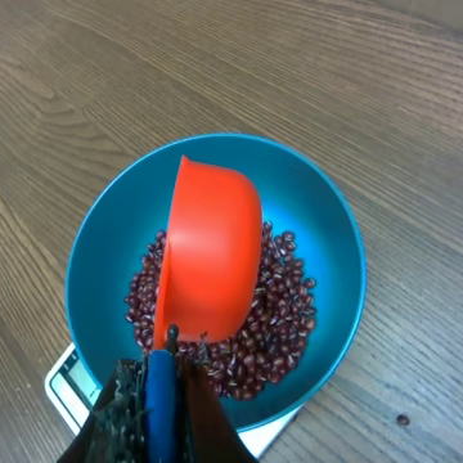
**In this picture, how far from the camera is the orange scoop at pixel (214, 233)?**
Looks like 120 mm.

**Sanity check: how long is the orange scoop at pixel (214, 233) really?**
around 55 mm

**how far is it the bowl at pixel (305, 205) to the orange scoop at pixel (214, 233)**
About 153 mm, straight-line.

